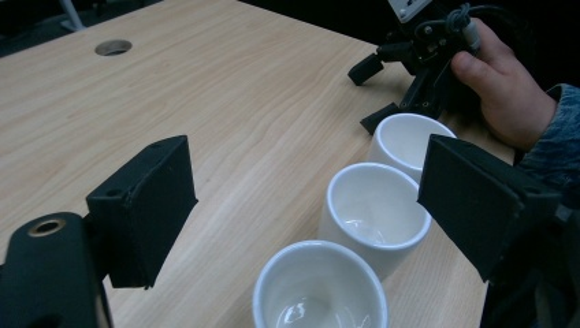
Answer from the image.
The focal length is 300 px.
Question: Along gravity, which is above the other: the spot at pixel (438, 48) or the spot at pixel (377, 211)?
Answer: spot at pixel (438, 48)

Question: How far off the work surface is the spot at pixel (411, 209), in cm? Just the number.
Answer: 6.1

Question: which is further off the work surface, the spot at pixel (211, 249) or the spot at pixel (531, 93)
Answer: spot at pixel (531, 93)

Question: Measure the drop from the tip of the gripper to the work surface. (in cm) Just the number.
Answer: 14.0

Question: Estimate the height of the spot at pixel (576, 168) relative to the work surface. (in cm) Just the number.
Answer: 1.6

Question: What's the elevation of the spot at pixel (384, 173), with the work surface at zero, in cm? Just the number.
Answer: 6.8

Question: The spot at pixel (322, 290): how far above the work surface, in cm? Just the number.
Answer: 3.0

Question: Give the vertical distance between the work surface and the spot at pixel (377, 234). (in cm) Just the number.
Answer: 2.7

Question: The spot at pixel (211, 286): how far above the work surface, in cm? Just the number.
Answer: 0.0

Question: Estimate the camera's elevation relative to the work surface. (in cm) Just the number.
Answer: 21.7

